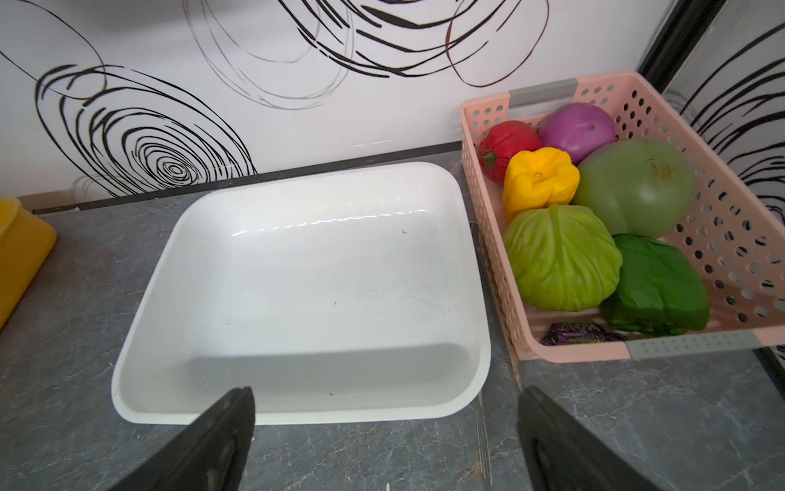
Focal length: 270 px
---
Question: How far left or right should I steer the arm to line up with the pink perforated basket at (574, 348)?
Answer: 136 millimeters right, roughly.

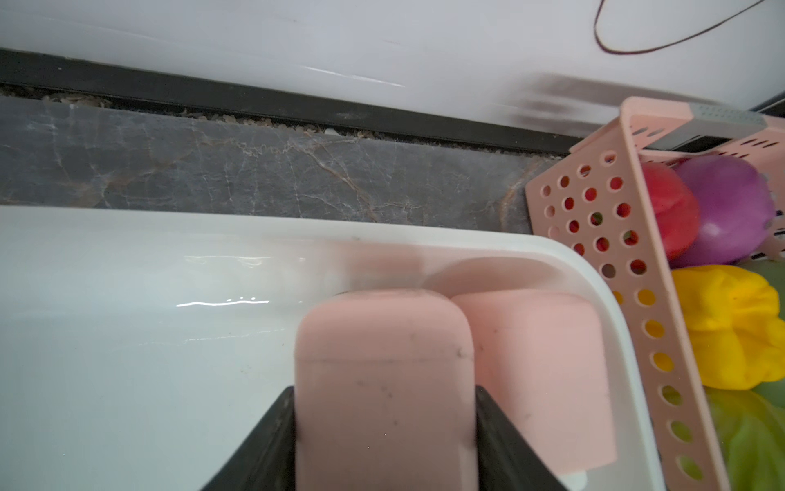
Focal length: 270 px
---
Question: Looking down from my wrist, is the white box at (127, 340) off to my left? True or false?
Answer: true

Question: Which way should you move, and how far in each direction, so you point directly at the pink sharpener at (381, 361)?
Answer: Correction is 1 millimeter left and 27 millimeters up.

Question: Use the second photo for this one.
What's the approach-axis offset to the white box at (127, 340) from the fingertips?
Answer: 35 millimeters more.

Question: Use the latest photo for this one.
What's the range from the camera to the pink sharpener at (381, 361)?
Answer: It's 75 millimeters away.

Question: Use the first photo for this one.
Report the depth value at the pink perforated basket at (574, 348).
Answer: 197 millimeters, roughly.

